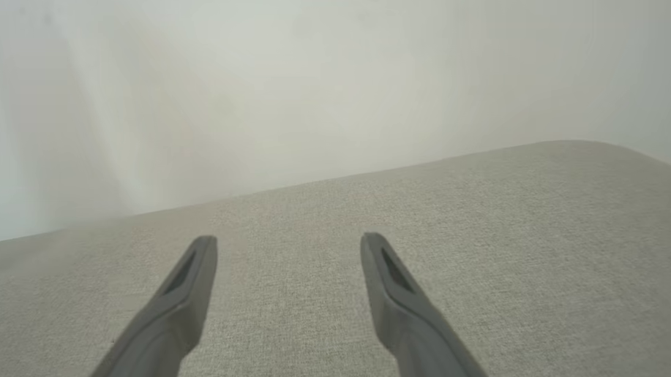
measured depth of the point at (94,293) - 26.0 cm
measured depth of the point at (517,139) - 60.2 cm
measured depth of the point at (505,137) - 60.1 cm
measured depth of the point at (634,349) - 17.4 cm
